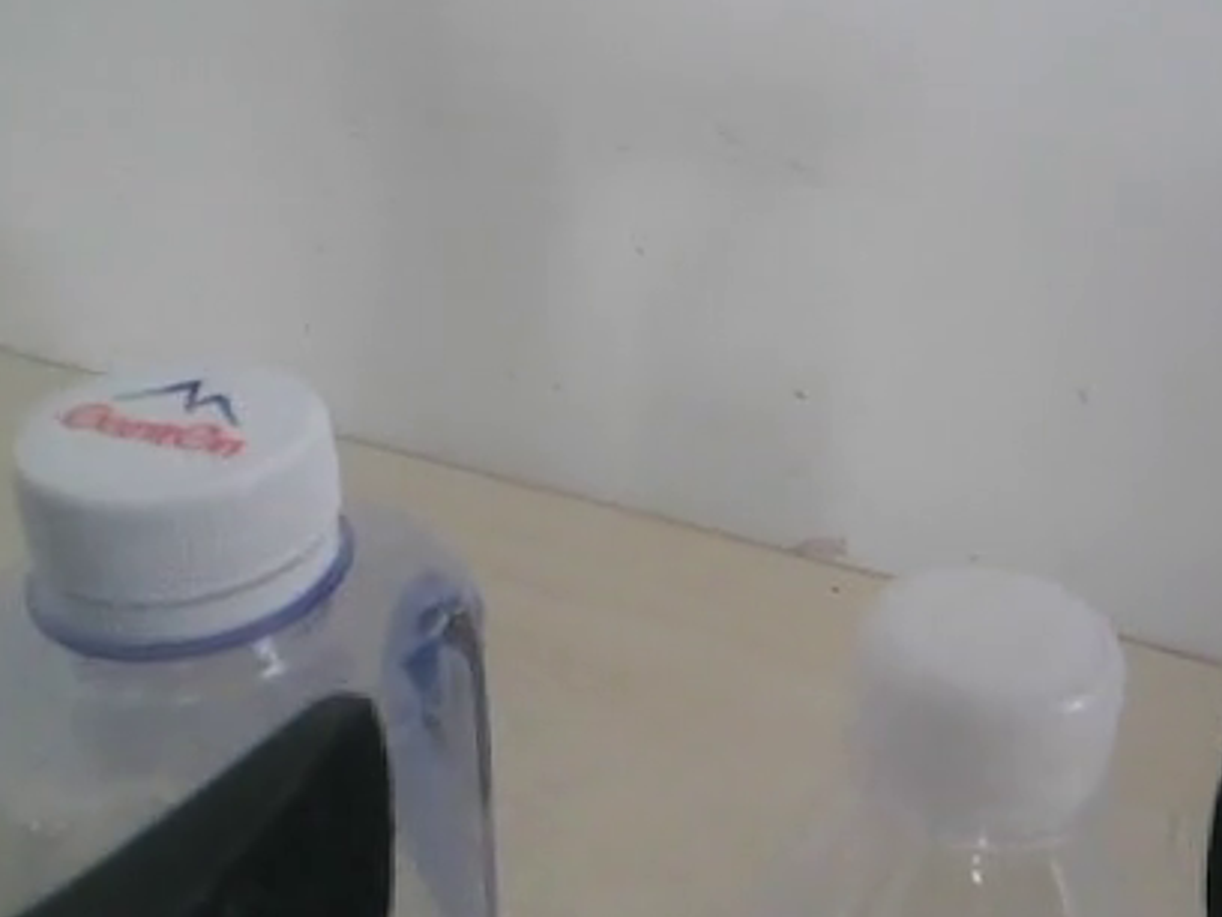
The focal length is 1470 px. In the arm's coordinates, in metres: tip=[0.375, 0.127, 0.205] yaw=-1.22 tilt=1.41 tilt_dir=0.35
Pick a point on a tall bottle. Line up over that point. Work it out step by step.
Tall bottle: at (178, 516)
Going straight down, the gripper lands: below the picture
Offset right in the picture ~ -0.064 m
Offset up in the picture ~ 0.035 m
Picture right, in the arm's axes = (cos(yaw), sin(yaw)) = (cos(-1.22), sin(-1.22)) = (0.344, -0.939)
Picture up, in the arm's axes = (-sin(yaw), cos(yaw)) = (0.939, 0.344)
Move = offset right * picture right + offset up * picture up = -0.064 * (0.344, -0.939) + 0.035 * (0.939, 0.344) = (0.011, 0.072) m
New position = tip + move = (0.375, 0.127) + (0.011, 0.072) = (0.386, 0.199) m
Length of the move = sqrt(0.011**2 + 0.072**2) = 0.073 m
Lined up before moving (within 0.02 m)? 0.073 >= 0.02, so no
